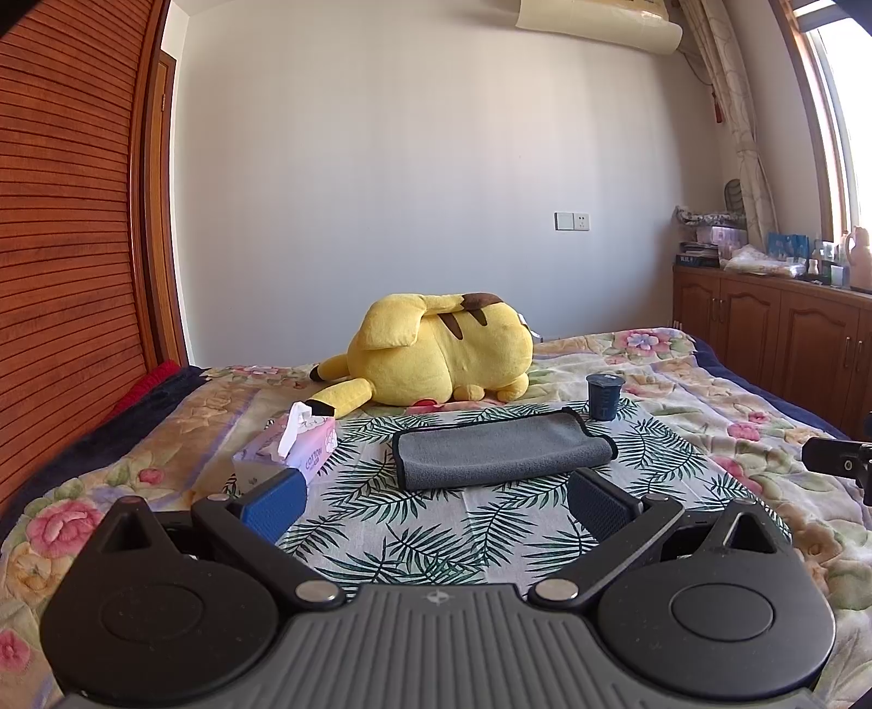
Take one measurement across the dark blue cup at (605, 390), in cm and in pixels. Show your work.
Actual size ≈ 8.0 cm
Opposite edges: (605, 373), (605, 421)
Size in the image = 421 − 373 = 48 px
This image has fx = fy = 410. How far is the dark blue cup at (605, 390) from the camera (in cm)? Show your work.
Distance = focal length × actual size ÷ size in the image = 410 × 8.0 ÷ 48 = 68.3 cm
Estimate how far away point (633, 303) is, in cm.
185.1
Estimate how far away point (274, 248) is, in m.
1.672
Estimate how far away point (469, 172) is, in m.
1.631
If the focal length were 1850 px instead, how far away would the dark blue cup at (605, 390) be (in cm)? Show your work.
Distance = focal length × actual size ÷ size in the image = 1850 × 8.0 ÷ 48 = 308.3 cm
